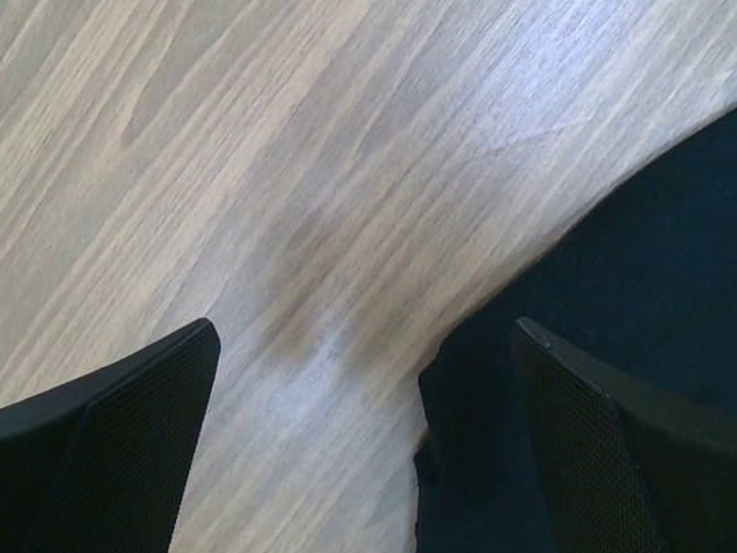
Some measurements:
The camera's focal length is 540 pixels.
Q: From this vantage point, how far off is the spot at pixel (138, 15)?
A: I'd estimate 19 centimeters.
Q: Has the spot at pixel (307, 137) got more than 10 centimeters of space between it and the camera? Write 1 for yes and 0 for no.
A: 1
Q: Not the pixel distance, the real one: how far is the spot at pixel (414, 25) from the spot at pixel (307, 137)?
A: Looks like 5 centimeters.
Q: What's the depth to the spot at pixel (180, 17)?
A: Approximately 19 centimeters.
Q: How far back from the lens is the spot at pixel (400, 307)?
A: I'd say 20 centimeters.
